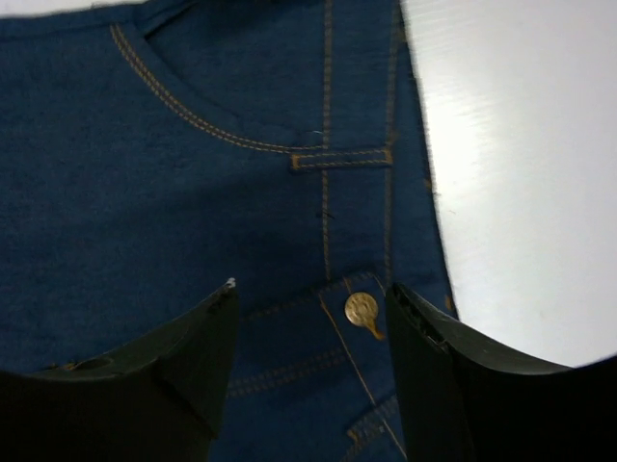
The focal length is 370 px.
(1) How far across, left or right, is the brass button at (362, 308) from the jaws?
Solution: 34 millimeters right
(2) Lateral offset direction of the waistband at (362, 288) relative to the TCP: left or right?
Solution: right
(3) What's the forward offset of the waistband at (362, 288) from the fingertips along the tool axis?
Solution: 47 millimeters
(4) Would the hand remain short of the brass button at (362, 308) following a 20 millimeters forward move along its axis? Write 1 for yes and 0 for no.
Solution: 1
